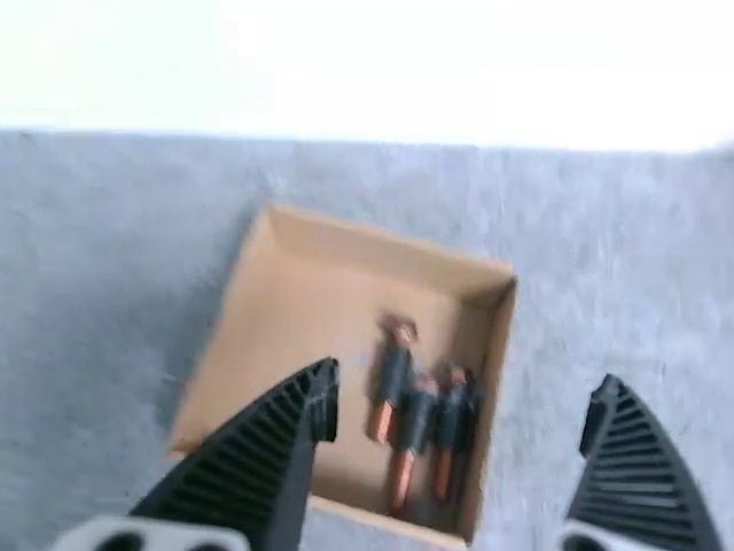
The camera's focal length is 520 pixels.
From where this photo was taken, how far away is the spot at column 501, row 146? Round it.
Around 40 cm.
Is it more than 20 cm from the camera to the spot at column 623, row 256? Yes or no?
Yes
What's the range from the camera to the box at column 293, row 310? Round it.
The camera is 34 cm from the box at column 293, row 310.
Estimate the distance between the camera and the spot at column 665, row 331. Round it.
Maybe 34 cm.
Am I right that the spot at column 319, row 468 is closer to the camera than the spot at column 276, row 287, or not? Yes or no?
Yes
